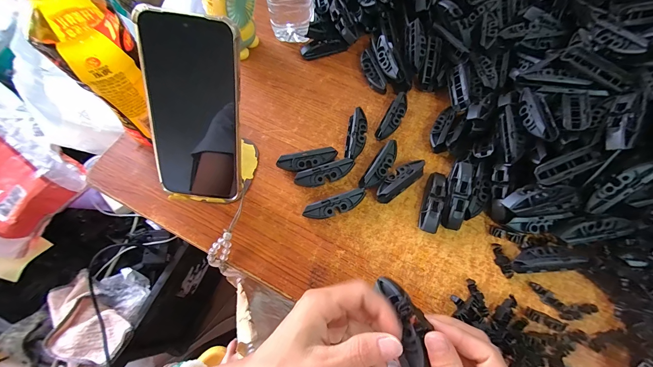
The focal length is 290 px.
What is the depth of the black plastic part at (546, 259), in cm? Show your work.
Edges: (511, 263), (588, 258)
Actual span ≈ 7.8 cm
Apparent span = √((588 - 511)² + (263 - 258)²) = 77 px
Distance from the camera = focal length · actual span / apparent span = 290 · 7.8 / 77 = 29.4 cm
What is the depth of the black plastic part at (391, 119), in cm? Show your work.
Edges: (405, 92), (380, 140)
Actual span ≈ 6.9 cm
Apparent span = √((405 - 380)² + (140 - 92)²) = 54 px
Distance from the camera = focal length · actual span / apparent span = 290 · 6.9 / 54 = 37.1 cm
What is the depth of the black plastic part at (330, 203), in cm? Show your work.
Edges: (302, 215), (365, 193)
Actual span ≈ 7.4 cm
Apparent span = √((365 - 302)² + (215 - 193)²) = 67 px
Distance from the camera = focal length · actual span / apparent span = 290 · 7.4 / 67 = 32.0 cm
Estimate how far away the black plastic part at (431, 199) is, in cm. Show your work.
Edges: (440, 173), (427, 232)
Actual span ≈ 6.8 cm
Apparent span = √((440 - 427)² + (232 - 173)²) = 60 px
Distance from the camera = focal length · actual span / apparent span = 290 · 6.8 / 60 = 32.9 cm
